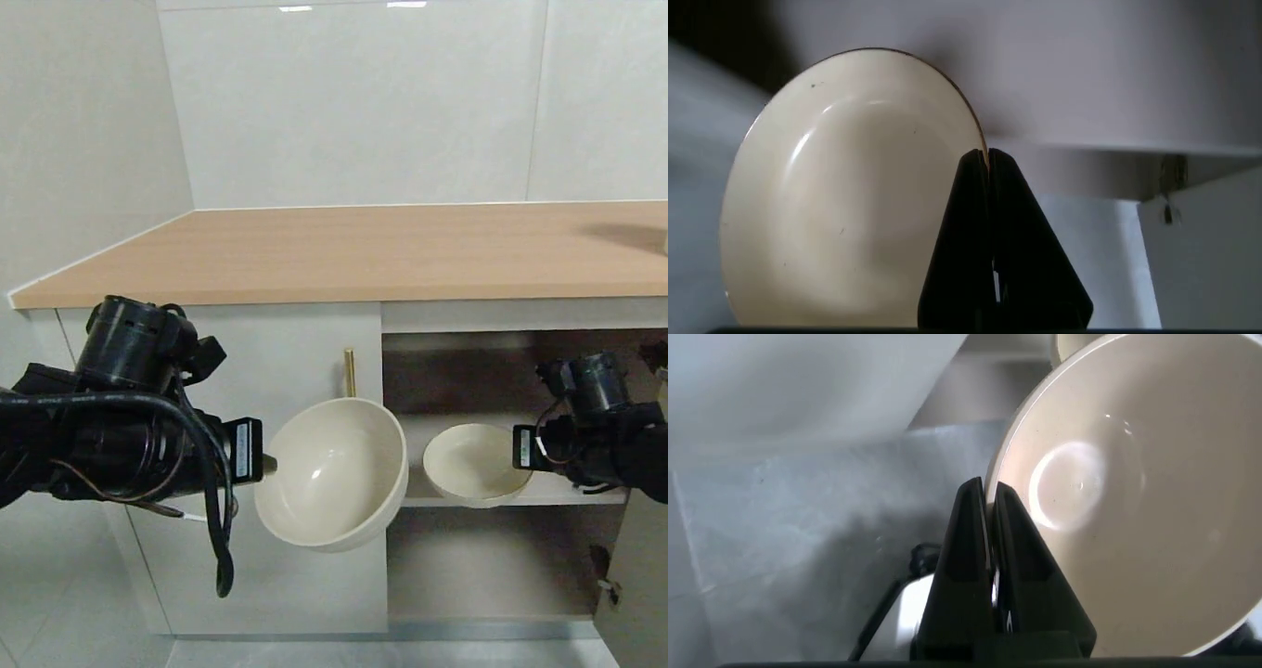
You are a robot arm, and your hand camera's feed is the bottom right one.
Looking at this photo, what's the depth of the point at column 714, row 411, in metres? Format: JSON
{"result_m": 0.327}
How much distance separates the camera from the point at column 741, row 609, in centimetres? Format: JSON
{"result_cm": 62.0}
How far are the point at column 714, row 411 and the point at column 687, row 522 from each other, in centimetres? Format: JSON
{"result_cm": 40.5}
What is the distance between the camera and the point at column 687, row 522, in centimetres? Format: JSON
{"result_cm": 59.4}
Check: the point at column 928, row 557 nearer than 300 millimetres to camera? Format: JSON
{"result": false}
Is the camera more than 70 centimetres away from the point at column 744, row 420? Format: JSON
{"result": false}
